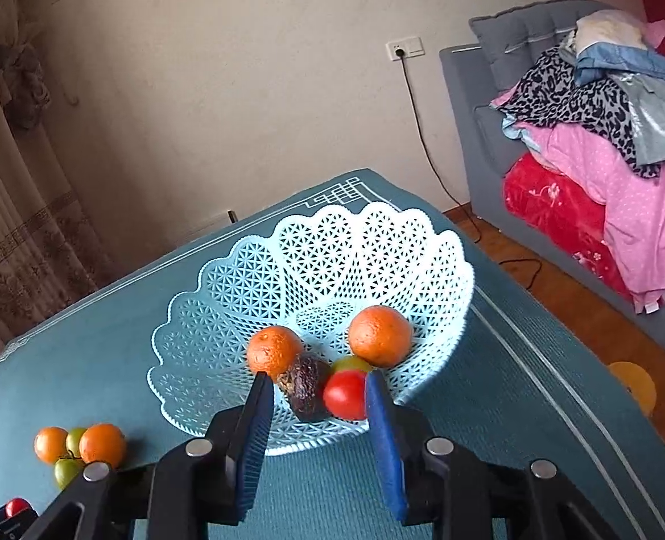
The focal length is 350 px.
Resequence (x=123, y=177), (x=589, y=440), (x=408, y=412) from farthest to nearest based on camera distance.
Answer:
(x=123, y=177) → (x=589, y=440) → (x=408, y=412)

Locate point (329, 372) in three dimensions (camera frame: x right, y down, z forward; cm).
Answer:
(-0.1, 5.6, 18.8)

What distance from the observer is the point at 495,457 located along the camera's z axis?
0.148 metres

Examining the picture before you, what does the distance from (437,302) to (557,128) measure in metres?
1.202

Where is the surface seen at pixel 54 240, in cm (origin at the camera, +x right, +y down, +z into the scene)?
(-92.6, -11.8, 90.3)

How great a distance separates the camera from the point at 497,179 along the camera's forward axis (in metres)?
1.414

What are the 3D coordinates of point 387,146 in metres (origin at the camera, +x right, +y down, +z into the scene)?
(0.247, -0.558, 1.500)

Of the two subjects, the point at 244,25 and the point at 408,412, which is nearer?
the point at 408,412

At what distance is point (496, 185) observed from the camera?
143.3 centimetres

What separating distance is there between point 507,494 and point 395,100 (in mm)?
1595

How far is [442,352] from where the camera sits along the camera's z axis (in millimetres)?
156

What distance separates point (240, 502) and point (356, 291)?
22.6 centimetres

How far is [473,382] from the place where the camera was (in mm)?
192

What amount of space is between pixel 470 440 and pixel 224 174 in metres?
1.403

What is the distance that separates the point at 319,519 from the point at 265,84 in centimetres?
143.8

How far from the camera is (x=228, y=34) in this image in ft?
3.666

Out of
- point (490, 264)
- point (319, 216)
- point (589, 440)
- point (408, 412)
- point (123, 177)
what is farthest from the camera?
point (123, 177)

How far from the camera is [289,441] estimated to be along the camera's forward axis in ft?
0.447

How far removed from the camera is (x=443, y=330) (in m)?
0.191

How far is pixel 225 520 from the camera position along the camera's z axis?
2.40 inches

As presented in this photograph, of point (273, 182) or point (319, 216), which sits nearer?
point (319, 216)

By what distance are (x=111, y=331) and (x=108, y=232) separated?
3.928 ft

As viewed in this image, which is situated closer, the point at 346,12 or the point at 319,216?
the point at 319,216
